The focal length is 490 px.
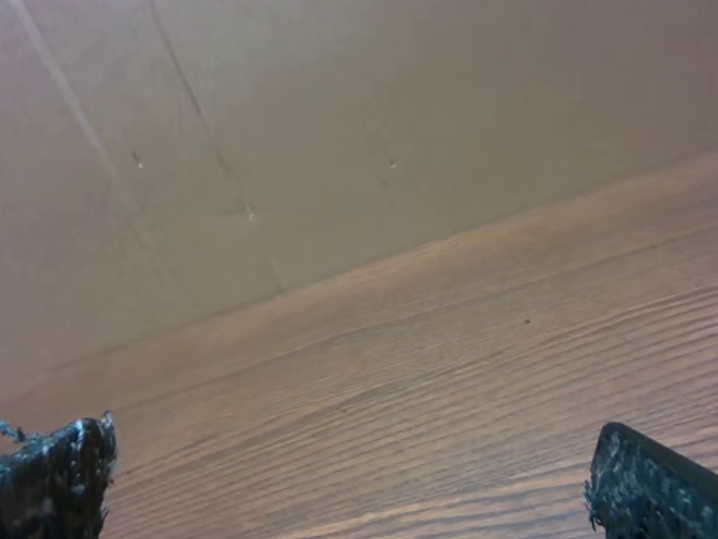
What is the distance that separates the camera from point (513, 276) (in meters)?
0.487

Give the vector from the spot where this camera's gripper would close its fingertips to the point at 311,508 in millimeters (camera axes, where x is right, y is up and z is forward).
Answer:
(-31, -126, 229)

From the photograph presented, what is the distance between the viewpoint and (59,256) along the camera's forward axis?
0.649 meters

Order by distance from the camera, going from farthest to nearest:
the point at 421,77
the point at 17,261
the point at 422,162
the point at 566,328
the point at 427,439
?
the point at 17,261, the point at 422,162, the point at 421,77, the point at 566,328, the point at 427,439

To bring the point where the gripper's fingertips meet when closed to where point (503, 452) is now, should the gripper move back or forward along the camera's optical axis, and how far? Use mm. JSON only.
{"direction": "forward", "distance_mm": 213}

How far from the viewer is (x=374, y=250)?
639 millimetres

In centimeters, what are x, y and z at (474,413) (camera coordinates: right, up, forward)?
(8.3, -10.3, 34.6)

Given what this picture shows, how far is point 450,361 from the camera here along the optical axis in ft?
1.334

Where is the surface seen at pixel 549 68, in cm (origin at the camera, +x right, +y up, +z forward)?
(21.7, 22.9, 54.7)

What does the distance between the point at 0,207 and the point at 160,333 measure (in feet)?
0.847

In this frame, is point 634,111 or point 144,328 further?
point 144,328

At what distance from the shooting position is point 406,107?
1.855 ft

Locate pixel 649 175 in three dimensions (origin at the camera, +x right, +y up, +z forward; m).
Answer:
(0.347, 0.111, 0.573)

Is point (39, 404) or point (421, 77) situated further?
point (39, 404)

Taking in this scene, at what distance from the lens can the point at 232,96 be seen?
22.19 inches

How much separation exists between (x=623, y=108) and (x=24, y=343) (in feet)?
2.834

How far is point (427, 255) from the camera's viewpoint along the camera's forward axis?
0.600 meters

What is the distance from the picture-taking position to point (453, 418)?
349 millimetres

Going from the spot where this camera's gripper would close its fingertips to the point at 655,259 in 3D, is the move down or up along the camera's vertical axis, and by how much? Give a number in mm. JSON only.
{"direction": "up", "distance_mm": 43}

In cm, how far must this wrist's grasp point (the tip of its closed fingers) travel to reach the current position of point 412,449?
26.2

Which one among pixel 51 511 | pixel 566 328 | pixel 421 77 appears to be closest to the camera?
pixel 51 511

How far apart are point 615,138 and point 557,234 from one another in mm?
158

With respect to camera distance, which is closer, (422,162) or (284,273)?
(422,162)

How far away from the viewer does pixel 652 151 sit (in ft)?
1.919

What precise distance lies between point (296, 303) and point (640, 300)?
1.254ft

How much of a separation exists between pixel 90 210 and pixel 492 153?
51.4cm

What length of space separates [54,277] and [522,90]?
653 mm
